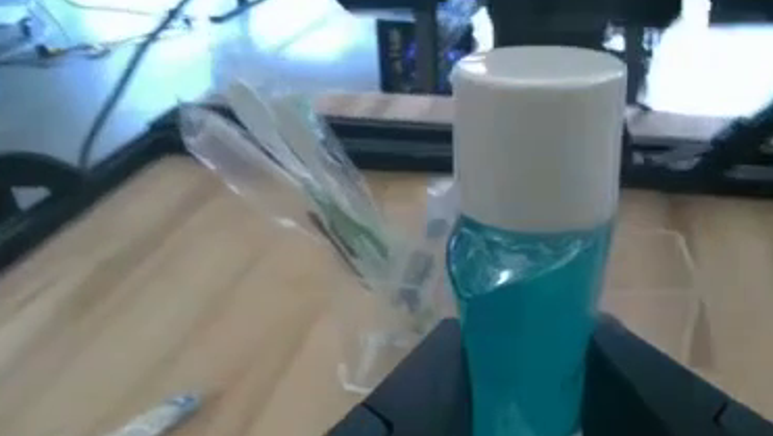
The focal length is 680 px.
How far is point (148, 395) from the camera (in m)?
0.374
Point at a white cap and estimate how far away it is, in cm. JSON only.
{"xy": [540, 94], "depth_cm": 7.9}
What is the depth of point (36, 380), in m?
0.384
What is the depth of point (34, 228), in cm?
50.8
